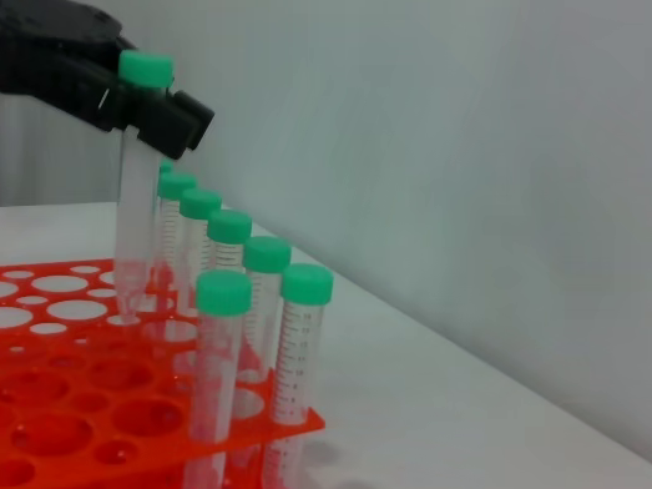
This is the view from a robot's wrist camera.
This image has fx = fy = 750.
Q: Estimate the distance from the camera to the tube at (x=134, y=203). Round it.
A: 39 centimetres
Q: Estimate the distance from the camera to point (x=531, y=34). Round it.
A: 48 centimetres
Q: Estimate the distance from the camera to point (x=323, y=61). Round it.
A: 66 centimetres
